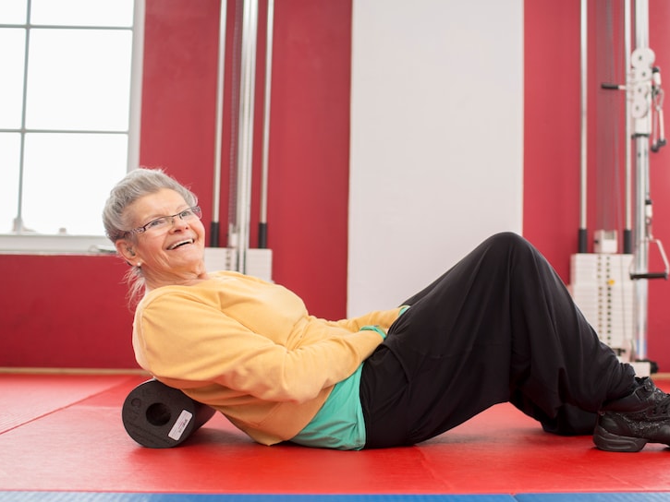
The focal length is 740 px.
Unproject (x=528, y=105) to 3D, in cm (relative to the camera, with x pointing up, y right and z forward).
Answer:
(83, 110, 416)

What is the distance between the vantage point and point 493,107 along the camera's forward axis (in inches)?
149

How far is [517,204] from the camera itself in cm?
376

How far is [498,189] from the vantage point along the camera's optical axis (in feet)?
12.4

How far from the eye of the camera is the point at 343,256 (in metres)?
4.16

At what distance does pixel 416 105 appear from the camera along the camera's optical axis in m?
3.79

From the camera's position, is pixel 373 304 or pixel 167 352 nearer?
pixel 167 352

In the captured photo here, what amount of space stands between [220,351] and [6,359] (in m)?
3.03

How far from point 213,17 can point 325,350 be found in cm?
303

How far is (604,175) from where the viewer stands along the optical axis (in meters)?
4.15

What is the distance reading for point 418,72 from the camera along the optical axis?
380 centimetres

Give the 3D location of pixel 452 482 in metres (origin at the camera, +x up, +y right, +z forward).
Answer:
(-0.49, 0.25, 1.55)

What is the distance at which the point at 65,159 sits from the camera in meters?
4.49

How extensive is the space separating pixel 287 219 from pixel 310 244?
0.19 m

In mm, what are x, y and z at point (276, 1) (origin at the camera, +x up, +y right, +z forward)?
(1425, -330, 4234)

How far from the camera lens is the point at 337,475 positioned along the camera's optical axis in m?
1.62

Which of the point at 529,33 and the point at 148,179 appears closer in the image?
the point at 148,179

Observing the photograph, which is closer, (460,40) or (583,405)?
(583,405)

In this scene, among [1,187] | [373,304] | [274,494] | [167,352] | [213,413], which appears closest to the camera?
[274,494]

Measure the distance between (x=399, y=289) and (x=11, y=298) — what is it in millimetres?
2202

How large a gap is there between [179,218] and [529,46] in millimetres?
2911

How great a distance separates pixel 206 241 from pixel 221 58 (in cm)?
101

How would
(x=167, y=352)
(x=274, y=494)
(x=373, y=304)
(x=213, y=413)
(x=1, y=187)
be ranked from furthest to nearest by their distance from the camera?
(x=1, y=187) > (x=373, y=304) > (x=213, y=413) > (x=167, y=352) > (x=274, y=494)
